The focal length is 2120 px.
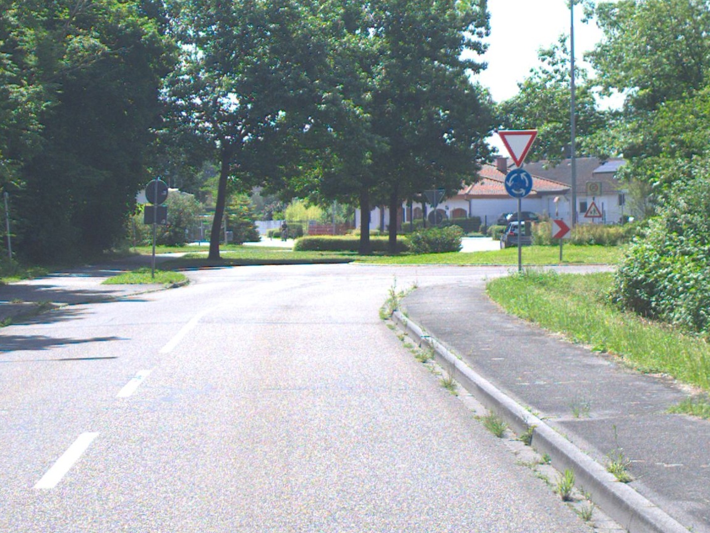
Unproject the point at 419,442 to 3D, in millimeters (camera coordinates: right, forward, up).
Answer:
(432, 14368, -1187)

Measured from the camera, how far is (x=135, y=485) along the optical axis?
1204 cm

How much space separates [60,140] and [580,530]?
1883 inches

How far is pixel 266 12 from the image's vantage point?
70.1m

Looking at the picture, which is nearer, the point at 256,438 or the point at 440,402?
the point at 256,438

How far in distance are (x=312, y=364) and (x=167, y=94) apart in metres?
46.0

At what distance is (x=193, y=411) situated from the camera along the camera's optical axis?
645 inches

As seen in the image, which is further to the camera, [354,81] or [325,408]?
[354,81]

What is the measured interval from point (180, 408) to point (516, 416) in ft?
9.29

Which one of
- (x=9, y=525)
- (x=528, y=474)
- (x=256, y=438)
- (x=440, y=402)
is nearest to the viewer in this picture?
(x=9, y=525)

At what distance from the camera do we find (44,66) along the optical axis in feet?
199

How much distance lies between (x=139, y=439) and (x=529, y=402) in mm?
3410

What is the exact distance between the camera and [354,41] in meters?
74.1

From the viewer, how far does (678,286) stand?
122 ft

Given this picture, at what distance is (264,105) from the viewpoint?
69.0 metres

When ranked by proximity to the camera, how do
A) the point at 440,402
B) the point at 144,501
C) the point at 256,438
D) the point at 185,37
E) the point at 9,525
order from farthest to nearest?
the point at 185,37 > the point at 440,402 > the point at 256,438 > the point at 144,501 > the point at 9,525

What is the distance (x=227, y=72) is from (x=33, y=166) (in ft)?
49.7

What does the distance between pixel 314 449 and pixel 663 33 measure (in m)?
67.8

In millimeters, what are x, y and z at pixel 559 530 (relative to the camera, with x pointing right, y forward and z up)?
(997, 10362, -1278)

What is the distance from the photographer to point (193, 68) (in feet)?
231

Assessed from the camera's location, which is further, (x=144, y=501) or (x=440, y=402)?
(x=440, y=402)

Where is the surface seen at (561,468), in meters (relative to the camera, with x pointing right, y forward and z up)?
(1.28, 13.16, -1.24)

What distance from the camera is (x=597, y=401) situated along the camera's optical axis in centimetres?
1556
